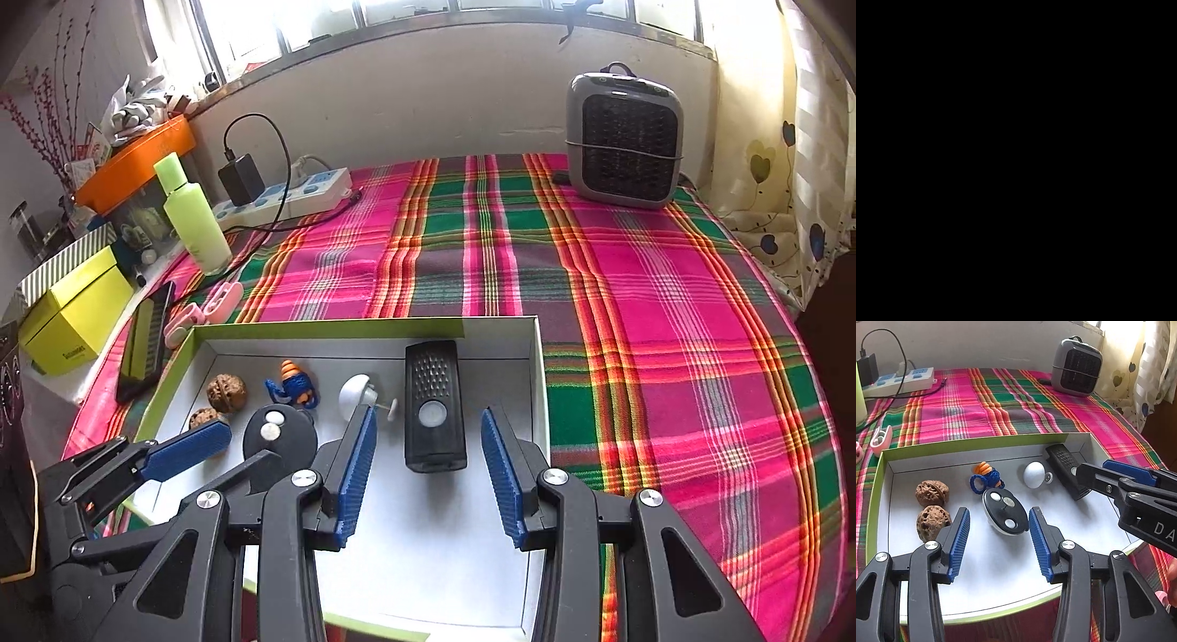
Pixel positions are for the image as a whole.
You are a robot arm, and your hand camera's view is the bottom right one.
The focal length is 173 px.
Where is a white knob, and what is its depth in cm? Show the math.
Pixel: (1034, 473)
Edges: (1027, 486), (1044, 468)
Size in the image = √((1044 - 1027)² + (486 - 468)²) = 25 px
Physical size ≈ 2.5 cm
Depth = focal length · physical size / size in the image = 173 · 2.5 / 25 = 17.3 cm
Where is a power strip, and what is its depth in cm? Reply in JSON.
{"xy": [898, 379], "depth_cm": 27.7}
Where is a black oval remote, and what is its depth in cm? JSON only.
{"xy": [1004, 511], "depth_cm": 13.4}
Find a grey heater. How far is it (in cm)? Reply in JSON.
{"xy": [1078, 367], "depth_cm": 30.6}
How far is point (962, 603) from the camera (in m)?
0.099
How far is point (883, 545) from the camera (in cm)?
10.9
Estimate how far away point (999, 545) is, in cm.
13.4
